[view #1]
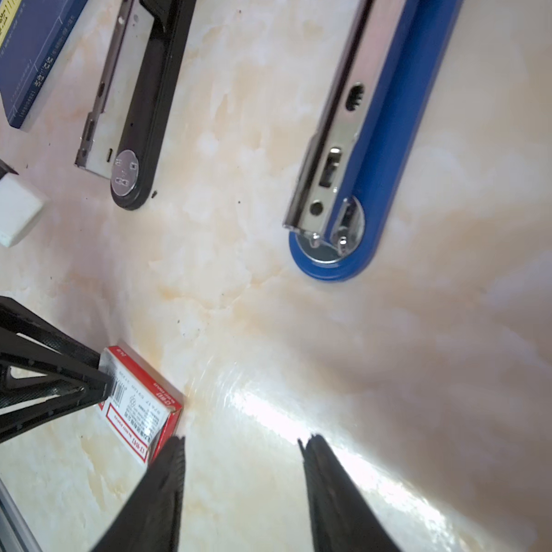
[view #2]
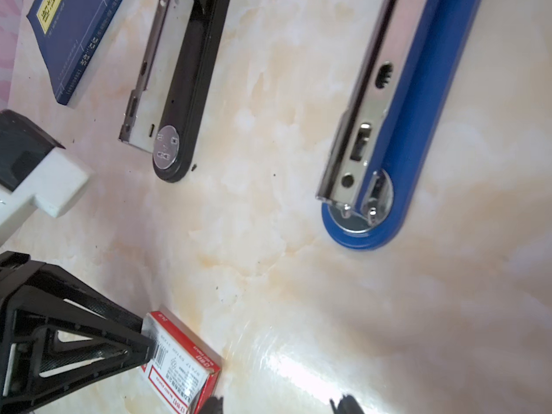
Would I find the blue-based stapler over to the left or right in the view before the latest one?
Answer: right
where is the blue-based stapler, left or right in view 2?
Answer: right
